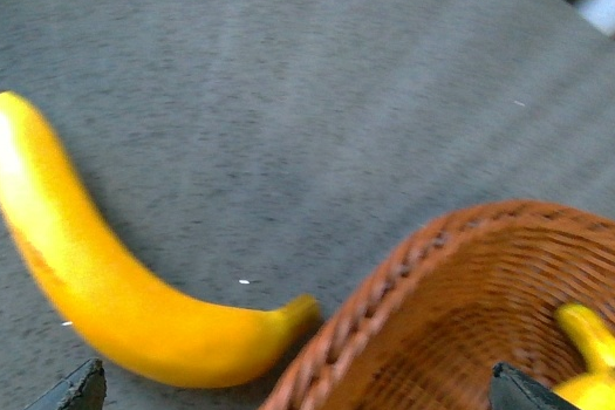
> Suppose a half-photo thumbnail must include the yellow banana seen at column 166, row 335. Which half, left or right, should it show?
A. right
B. left
B
> To blur out the yellow banana for privacy, which half of the image can stay sharp, left or right?
A. left
B. right
B
